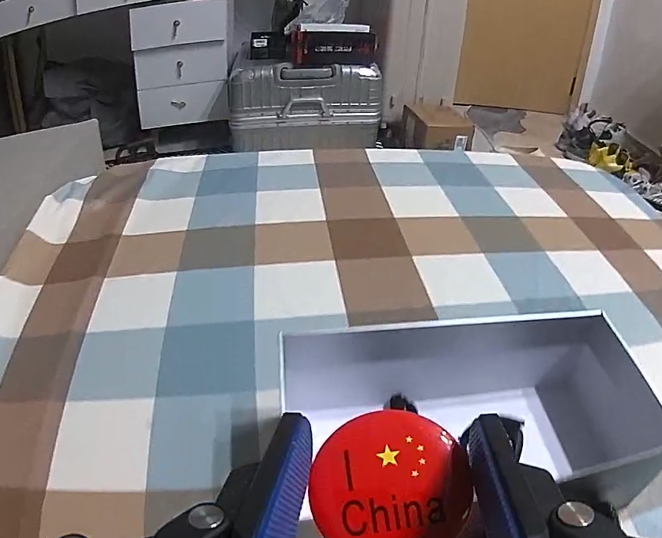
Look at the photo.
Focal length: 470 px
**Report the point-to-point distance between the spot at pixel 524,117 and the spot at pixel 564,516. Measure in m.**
About 2.41 meters.

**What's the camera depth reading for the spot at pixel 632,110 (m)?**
About 1.86 meters.

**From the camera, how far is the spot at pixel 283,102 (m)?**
About 1.39 meters.

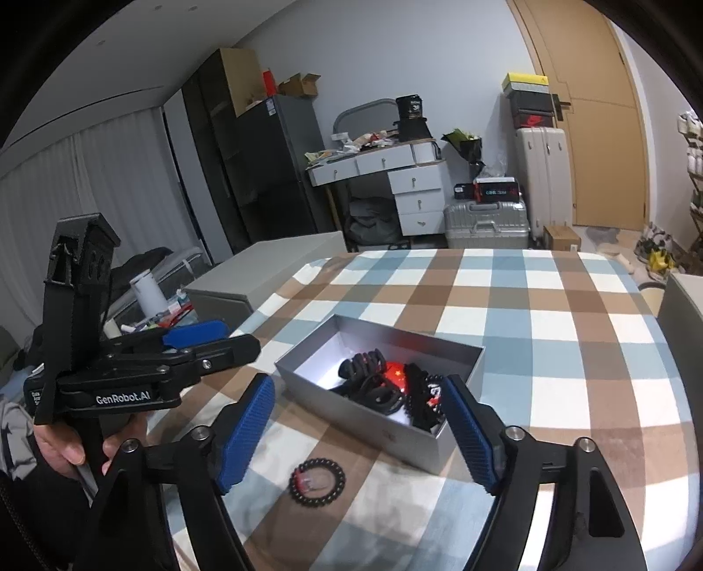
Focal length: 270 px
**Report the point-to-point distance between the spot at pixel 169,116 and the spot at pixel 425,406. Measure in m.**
About 3.67 meters.

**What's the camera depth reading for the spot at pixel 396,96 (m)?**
About 1.62 meters.

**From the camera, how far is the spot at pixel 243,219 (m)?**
About 2.45 meters.

